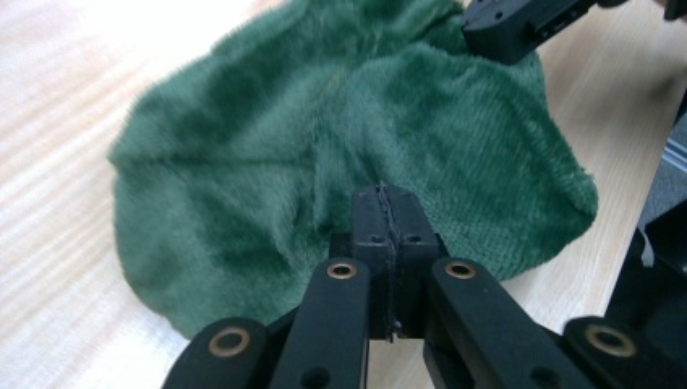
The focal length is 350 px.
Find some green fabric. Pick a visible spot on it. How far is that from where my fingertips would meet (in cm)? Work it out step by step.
Where the fingertips would meet: pixel (373, 218), depth ≈ 11.4 cm
Green fabric: pixel (339, 101), depth ≈ 13.7 cm
Ahead = object depth - fingertip depth = 13.7 - 11.4 = 2.3 cm
Right of the fingertips ≈ -1.1 cm
Down from the fingertips ≈ -4.4 cm
Distance = √(ahead² + right² + down²) = √(2.3² + (-1.1)² + (-4.4)²) = 5.1 cm
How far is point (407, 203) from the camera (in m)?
0.092
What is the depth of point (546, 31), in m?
0.124
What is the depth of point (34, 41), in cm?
18.0
